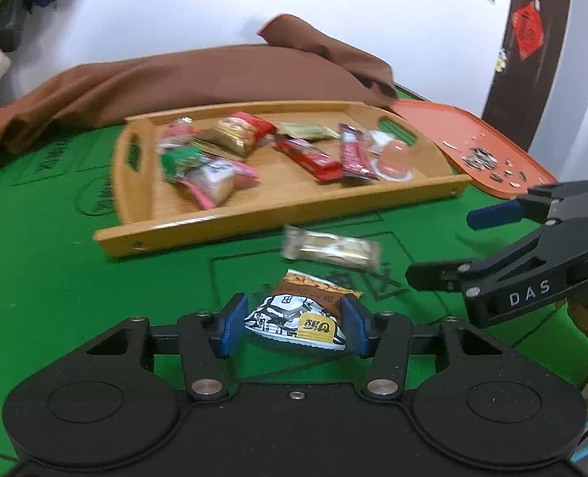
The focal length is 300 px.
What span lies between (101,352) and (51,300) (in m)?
0.147

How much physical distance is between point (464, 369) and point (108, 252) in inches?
8.69

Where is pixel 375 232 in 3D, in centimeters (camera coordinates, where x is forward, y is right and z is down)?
(25.5, 7.1, -0.5)

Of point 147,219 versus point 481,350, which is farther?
point 147,219

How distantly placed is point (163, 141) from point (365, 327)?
11.58 inches

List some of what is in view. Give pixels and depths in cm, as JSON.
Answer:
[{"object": "orange tray", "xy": [438, 120], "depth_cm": 53.1}, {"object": "pale beige snack packet", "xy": [330, 250], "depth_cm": 21.4}, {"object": "wooden tray", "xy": [257, 215], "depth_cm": 22.0}, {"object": "brown cloth", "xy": [217, 75], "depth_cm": 41.9}]

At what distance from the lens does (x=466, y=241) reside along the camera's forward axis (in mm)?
259

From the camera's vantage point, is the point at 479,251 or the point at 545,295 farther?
the point at 479,251

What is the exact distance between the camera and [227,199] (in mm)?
251

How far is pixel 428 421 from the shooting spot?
0.046 meters

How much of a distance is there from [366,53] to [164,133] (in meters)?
0.496

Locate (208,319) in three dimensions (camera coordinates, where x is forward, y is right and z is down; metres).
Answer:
(0.106, -0.032, 0.030)

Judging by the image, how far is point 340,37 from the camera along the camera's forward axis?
0.862 metres

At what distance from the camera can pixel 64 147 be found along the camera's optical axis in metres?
0.332

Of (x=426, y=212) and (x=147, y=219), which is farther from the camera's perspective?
(x=426, y=212)

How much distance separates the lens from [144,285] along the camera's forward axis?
18.9cm

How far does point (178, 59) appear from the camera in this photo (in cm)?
39.6

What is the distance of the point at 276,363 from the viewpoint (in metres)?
0.161
